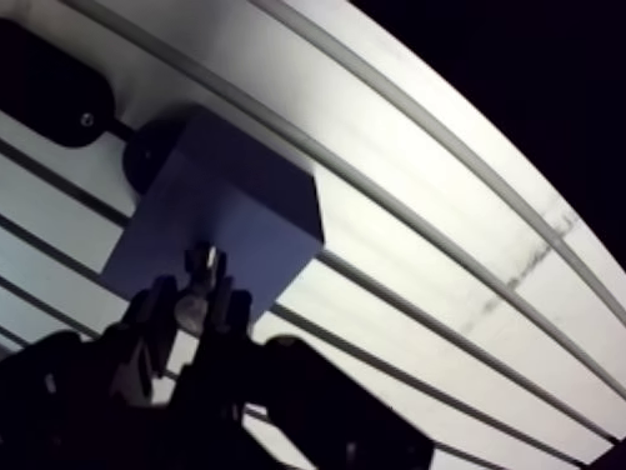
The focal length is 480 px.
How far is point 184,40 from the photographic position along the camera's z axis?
0.219 metres

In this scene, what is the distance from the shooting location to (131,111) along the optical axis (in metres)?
0.236

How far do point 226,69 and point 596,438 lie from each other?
513 millimetres

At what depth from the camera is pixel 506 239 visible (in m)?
0.289

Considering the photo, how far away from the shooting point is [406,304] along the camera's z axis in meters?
0.320

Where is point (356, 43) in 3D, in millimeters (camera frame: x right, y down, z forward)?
(23, -96, 226)

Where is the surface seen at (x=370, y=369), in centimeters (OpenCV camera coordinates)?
(4.3, 9.8, 34.0)

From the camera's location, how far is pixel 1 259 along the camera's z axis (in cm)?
27.6

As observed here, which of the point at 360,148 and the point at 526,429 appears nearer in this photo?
the point at 360,148

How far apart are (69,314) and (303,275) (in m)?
0.167

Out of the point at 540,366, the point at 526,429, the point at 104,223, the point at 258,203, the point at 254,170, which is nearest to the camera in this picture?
the point at 258,203

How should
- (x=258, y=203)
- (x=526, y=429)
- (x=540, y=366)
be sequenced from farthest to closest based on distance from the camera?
(x=526, y=429) > (x=540, y=366) > (x=258, y=203)

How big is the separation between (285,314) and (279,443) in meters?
0.138

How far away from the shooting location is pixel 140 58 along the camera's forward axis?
0.730 ft

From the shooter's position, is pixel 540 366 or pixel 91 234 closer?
pixel 91 234

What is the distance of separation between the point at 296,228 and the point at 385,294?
0.439ft

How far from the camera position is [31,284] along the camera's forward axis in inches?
11.32

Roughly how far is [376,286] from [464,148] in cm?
10.6

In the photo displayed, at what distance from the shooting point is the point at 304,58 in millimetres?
229

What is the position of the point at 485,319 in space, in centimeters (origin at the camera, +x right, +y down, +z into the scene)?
(12.3, 5.9, 32.2)

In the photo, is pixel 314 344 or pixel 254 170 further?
pixel 314 344

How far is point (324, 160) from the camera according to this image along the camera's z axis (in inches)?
10.37

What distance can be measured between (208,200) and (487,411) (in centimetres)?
32.0
